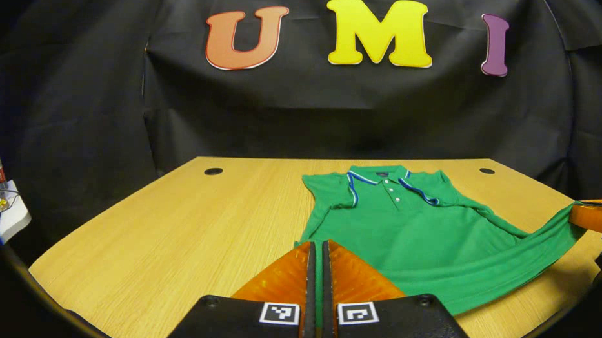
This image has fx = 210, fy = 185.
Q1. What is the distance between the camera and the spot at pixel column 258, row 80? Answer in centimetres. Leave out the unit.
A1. 61.1

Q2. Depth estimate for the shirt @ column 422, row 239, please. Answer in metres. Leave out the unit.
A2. 0.240

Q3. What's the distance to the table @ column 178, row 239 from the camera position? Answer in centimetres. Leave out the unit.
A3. 26.3

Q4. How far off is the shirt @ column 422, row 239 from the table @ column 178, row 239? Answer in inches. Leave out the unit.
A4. 14.3

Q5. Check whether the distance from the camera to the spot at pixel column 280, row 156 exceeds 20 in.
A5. Yes

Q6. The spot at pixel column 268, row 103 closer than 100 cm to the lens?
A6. Yes

